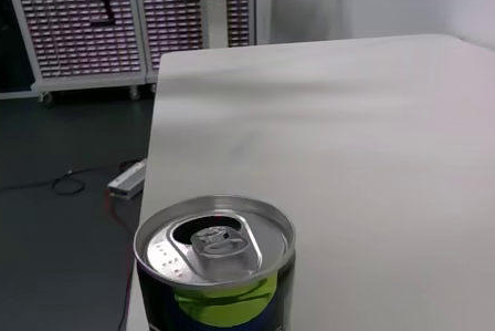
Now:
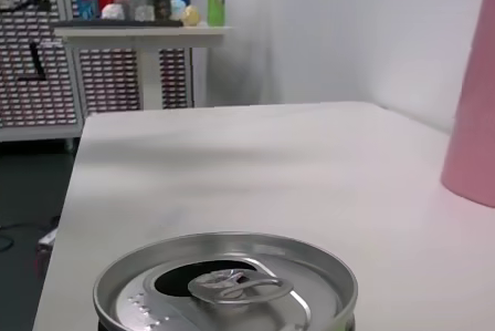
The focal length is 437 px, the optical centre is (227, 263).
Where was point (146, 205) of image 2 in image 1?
[225, 131]
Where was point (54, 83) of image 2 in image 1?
[118, 29]
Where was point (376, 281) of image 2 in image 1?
[440, 194]
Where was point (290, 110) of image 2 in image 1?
[360, 44]
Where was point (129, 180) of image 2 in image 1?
[208, 111]
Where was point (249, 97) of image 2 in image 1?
[316, 37]
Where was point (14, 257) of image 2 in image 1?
[86, 199]
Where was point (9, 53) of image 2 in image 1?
out of view
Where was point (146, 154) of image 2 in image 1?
[220, 88]
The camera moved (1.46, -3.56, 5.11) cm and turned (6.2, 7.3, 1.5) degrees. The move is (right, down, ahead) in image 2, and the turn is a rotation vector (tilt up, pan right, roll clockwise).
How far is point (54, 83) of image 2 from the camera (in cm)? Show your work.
Same point in image 1: (118, 29)
Lens distortion: small
With the camera's turn undone = (118, 29) rotated by (-6.2, -7.3, -1.5) degrees = (58, 82)
Shift in x = 58 - 54 = 4 px, too small to triangulate
Estimated depth ≈ 300.9 cm
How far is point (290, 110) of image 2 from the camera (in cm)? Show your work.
Same point in image 1: (360, 44)
Lens distortion: small
With the camera's turn undone = (360, 44) rotated by (-6.2, -7.3, -1.5) degrees = (292, 103)
Shift in y = 103 - 110 = -7 px, too small to triangulate
Estimated depth ≈ 88.2 cm
